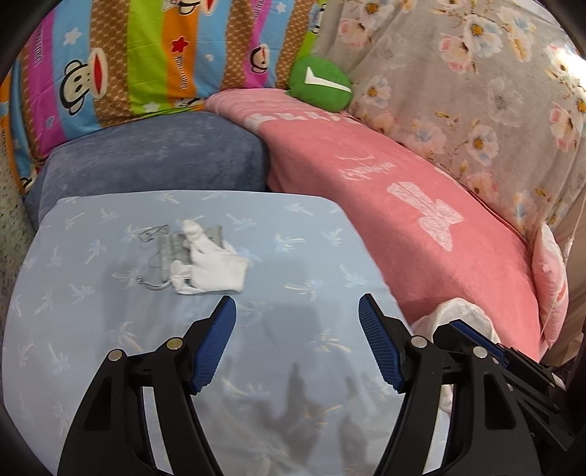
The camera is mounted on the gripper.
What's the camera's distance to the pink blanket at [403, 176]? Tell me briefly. Looks like 63 cm.
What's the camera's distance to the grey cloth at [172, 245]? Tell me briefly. Looks like 27 cm.
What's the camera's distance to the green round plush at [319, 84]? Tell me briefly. Looks like 95 cm.
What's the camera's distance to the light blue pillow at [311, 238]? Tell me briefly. Looks like 39 cm.
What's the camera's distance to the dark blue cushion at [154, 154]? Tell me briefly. Looks like 47 cm.
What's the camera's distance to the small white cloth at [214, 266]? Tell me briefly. Looks like 27 cm.
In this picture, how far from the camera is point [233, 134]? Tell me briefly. Somewhere near 65 cm.
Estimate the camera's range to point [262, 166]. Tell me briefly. 71 cm.
